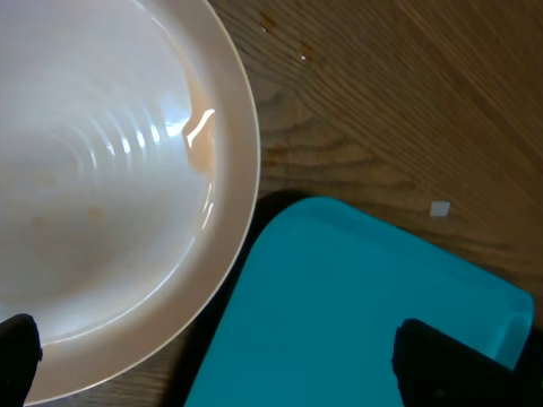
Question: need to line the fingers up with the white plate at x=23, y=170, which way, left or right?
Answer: Hmm, left.

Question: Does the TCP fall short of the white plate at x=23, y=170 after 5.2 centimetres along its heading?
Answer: yes

